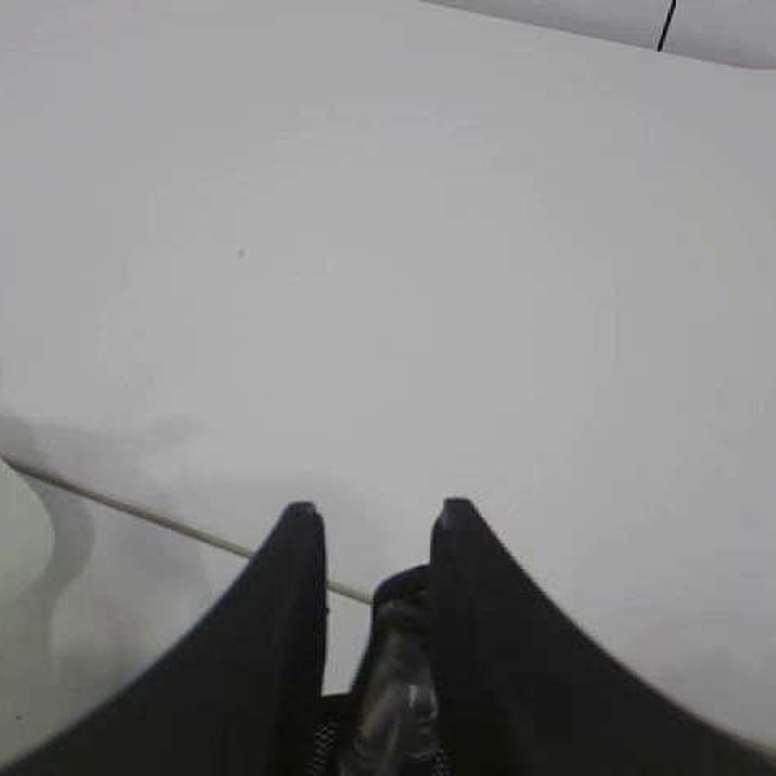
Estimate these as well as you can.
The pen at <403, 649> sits 3.0 centimetres from the gripper's fingertips.
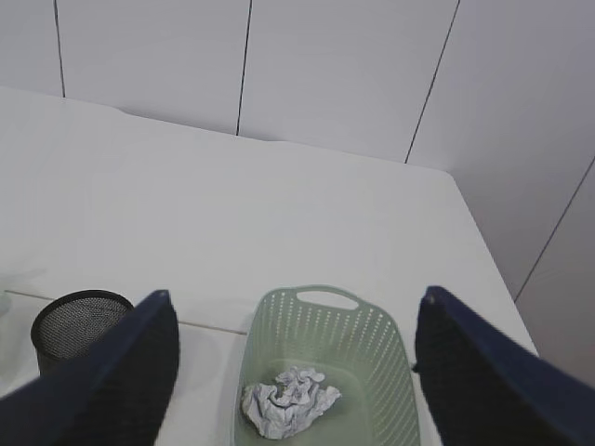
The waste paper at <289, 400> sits 35.0 centimetres from the gripper's fingertips.
